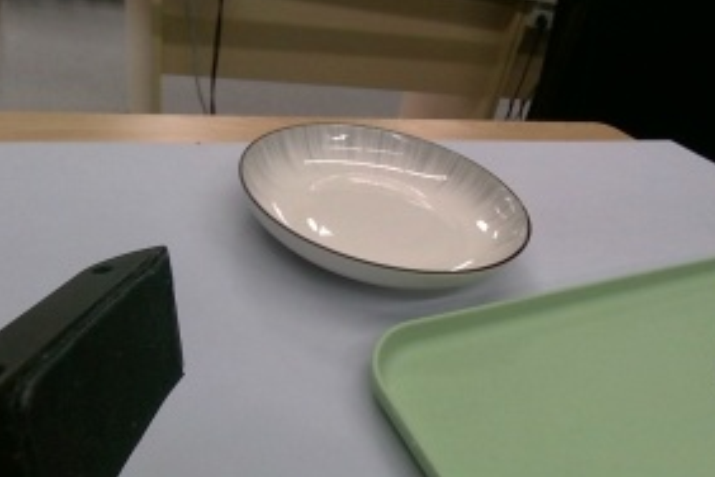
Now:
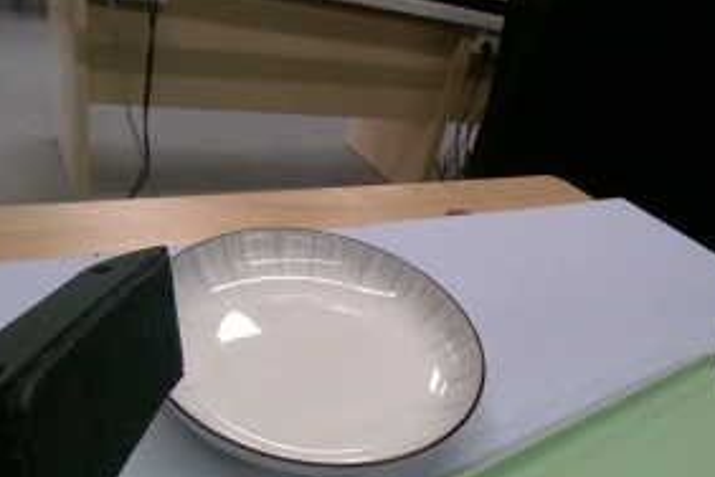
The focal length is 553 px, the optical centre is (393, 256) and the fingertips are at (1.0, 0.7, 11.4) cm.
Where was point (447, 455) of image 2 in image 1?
[494, 294]
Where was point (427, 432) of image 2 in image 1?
[477, 259]
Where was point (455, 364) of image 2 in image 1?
[504, 221]
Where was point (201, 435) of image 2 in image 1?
[284, 242]
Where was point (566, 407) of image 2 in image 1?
[604, 277]
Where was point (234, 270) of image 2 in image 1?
[312, 153]
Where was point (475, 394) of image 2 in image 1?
[521, 239]
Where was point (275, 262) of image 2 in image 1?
[347, 150]
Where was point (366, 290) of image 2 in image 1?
[427, 176]
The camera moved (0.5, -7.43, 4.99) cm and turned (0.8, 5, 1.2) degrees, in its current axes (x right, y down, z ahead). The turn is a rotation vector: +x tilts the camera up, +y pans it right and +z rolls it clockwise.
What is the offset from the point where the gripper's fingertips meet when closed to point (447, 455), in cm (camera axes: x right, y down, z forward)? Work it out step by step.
In image 1: (494, 294)
Lens distortion: small
With the camera's turn undone = (494, 294) rotated by (-0.8, -5, -1.2) degrees = (446, 300)
Parallax in y = 300 - 455 = -155 px
Pixels from centre = 300 - 256 = 44 px
Depth = (focal length · move down - pixels from centre · move ahead) / parallax = (553 · (-7.43) - 44 · 4.99) / (-155) = (-4108.79 - 219.56) / (-155) = -4328.35 / (-155) = 27.9 cm
Right of the camera = (x - centre x) · depth / focal length = (447 - 393) · 27.9 / 553 = 2.7 cm
Down from the camera = (y - centre y) · depth / focal length = (455 - 256) · 27.9 / 553 = 10.0 cm
From the fingertips = (right, down, depth) - fingertips = (2.7, 10.0, 27.9) - (1.0, 0.7, 11.4) = (1.7, 9.3, 16.5) cm
Between the fingers? no
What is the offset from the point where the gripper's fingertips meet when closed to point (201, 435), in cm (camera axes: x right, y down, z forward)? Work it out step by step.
In image 1: (284, 242)
Lens distortion: small
With the camera's turn undone = (284, 242) rotated by (-0.8, -5, -1.2) degrees = (233, 252)
Parallax in y = 252 - 435 = -183 px
Pixels from centre = 252 - 256 = -4 px
Depth = (focal length · move down - pixels from centre · move ahead) / parallax = (553 · (-7.43) - (-4) · 4.99) / (-183) = (-4108.79 - (-19.96)) / (-183) = -4088.83 / (-183) = 22.3 cm
Right of the camera = (x - centre x) · depth / focal length = (201 - 393) · 22.3 / 553 = -7.7 cm
Down from the camera = (y - centre y) · depth / focal length = (435 - 256) · 22.3 / 553 = 7.2 cm
From the fingertips = (right, down, depth) - fingertips = (-7.7, 7.2, 22.3) - (1.0, 0.7, 11.4) = (-8.7, 6.5, 10.9) cm
Between the fingers? no
